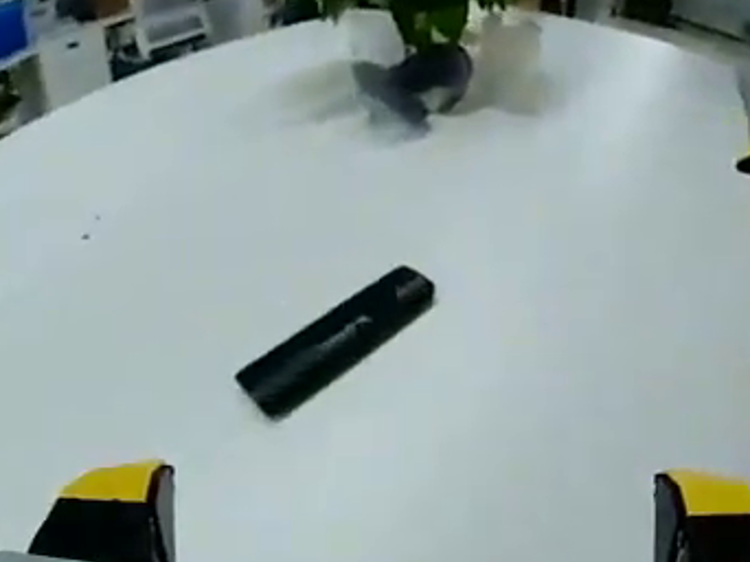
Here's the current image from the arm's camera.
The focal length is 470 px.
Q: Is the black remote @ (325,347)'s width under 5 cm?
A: Yes.
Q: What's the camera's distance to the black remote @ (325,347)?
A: About 11.2 in.
